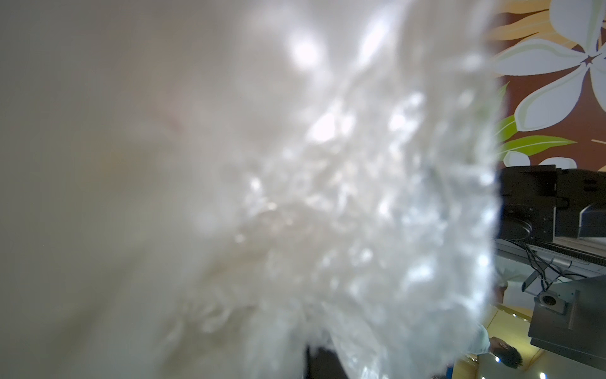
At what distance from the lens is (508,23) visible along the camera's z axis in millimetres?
393

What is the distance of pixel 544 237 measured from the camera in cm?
27.1

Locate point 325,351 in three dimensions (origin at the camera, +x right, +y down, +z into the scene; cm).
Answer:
(0.7, 4.6, 6.4)

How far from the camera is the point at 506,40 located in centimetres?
40.6

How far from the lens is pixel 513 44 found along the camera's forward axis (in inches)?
15.88

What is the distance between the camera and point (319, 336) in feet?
0.226

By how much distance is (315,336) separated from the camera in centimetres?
7.0

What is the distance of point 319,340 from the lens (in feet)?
0.221

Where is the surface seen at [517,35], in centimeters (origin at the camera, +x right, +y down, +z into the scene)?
(40.3, -26.6, 39.5)

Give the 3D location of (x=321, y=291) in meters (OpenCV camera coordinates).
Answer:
(0.009, 0.043, 0.092)

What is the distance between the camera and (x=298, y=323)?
7.4 centimetres

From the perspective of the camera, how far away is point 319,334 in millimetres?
70
